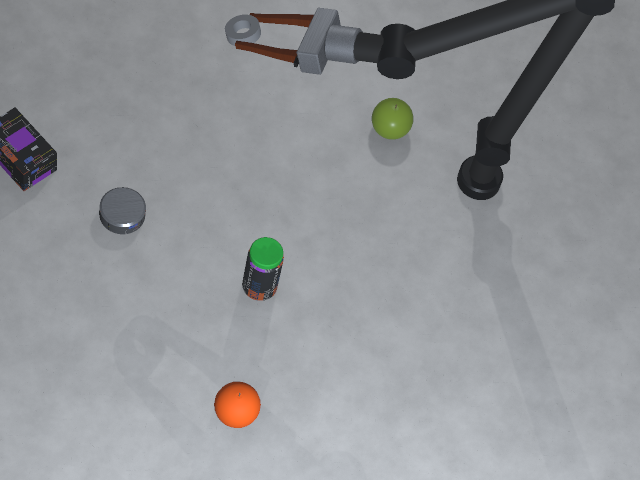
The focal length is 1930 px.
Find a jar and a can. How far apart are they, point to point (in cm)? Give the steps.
Jar: at (263, 269), depth ≈ 341.8 cm
Can: at (122, 210), depth ≈ 353.6 cm
Offset across the image ≈ 28.3 cm
Depth offset = 353.6 − 341.8 = 11.8 cm
Distance = √(offset across the image² + depth offset²) = √(28.3² + 11.8²) = 30.7 cm
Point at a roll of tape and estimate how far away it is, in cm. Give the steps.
Position in the image: (240, 24)
Edge pixels: (225, 32), (259, 27)
Span in the image = √((259 − 225)² + (32 − 27)²) = 34 px
Real span ≈ 5.9 cm
Distance from the camera = focal length × real span ÷ span in the image = 1930 × 5.9 ÷ 34 = 334.9 cm
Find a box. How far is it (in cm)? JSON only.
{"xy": [24, 151], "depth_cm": 353.9}
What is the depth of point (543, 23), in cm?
391.2
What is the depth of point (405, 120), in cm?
367.6
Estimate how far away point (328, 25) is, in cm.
330.0
